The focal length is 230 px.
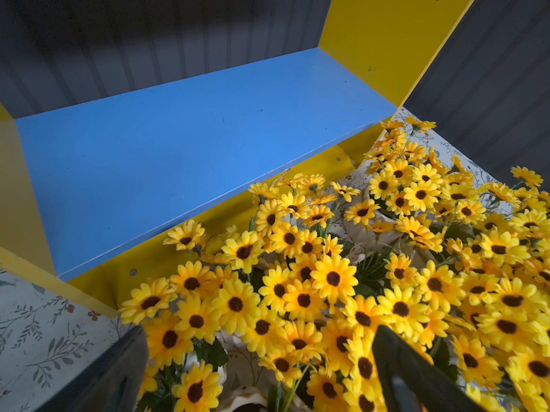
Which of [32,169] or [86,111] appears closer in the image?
[32,169]

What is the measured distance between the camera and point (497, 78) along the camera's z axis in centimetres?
57.7

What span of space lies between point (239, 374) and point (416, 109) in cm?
80.5

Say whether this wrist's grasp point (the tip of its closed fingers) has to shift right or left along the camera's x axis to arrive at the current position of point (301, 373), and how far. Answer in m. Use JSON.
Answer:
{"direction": "right", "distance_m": 0.026}

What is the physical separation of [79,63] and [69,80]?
0.036 metres

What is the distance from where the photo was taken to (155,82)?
0.501m

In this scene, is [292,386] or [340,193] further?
[340,193]

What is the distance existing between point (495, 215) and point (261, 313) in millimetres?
355

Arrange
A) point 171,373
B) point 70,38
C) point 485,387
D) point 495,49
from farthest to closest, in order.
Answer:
point 495,49
point 70,38
point 485,387
point 171,373

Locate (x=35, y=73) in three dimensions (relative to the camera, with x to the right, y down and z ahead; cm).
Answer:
(-41.3, -21.4, 36.8)

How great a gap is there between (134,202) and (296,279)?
0.560 feet

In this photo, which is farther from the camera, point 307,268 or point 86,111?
point 86,111

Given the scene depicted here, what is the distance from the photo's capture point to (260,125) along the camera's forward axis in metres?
0.315

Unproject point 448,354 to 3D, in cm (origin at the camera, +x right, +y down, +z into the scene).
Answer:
(17.7, 14.3, 25.0)

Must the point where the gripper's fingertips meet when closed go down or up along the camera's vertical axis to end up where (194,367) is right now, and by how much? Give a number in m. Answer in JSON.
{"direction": "down", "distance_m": 0.061}

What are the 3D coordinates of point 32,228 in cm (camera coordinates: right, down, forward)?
(-19.4, 1.7, 17.1)

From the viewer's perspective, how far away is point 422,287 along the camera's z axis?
203 mm

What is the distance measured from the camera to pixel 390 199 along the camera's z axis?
0.327m

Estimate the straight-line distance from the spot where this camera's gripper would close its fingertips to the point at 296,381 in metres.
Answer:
0.127

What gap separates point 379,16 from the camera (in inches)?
14.64

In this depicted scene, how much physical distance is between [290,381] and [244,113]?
0.290 meters

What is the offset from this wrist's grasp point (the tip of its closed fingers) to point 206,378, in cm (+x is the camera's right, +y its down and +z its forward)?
(-4.6, 7.3, 7.8)

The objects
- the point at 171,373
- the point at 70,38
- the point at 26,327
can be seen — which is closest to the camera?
the point at 171,373

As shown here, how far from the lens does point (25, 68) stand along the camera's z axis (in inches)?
14.00

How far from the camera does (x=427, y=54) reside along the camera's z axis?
342mm

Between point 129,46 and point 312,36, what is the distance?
492 millimetres

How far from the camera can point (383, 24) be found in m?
0.373
